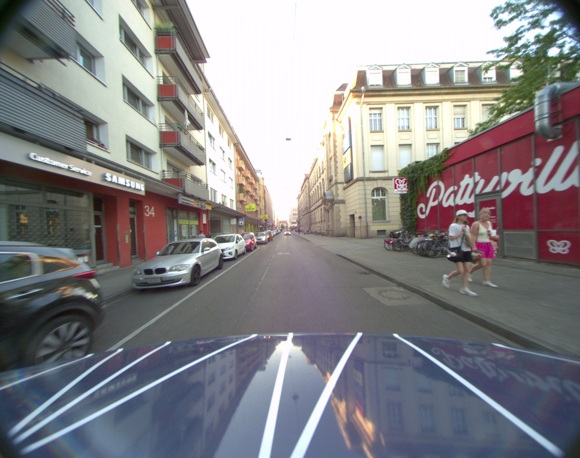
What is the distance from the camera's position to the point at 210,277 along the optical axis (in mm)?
7896

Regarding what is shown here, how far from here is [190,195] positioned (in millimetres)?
12909

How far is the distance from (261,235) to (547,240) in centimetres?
2304

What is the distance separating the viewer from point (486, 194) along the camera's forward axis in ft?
26.9

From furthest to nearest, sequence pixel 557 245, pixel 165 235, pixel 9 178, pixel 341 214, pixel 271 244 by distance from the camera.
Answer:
pixel 341 214, pixel 271 244, pixel 165 235, pixel 557 245, pixel 9 178

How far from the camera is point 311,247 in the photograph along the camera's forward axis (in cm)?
1815

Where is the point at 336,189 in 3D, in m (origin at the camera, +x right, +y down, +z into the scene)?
(6.64, -6.09, 29.81)

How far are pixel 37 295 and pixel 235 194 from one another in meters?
30.0

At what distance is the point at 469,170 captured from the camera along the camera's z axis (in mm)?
8881

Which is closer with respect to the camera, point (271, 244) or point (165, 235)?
point (165, 235)

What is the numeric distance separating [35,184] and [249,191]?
3525 centimetres

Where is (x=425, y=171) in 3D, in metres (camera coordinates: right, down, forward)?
(7.44, -3.30, 11.28)

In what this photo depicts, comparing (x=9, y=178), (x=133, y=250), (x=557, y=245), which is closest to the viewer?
(x=9, y=178)

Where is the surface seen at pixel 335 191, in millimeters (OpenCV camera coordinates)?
(6514, -5885, 30119)

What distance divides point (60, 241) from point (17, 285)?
31.4 meters

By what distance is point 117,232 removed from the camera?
8962 millimetres

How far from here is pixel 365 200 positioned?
24.1 m

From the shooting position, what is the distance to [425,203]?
1180 centimetres

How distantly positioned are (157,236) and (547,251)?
16.6m

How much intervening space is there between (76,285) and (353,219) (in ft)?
91.7

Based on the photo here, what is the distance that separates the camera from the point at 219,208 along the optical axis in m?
19.5

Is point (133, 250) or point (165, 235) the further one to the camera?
point (165, 235)

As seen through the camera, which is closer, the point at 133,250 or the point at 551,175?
the point at 551,175
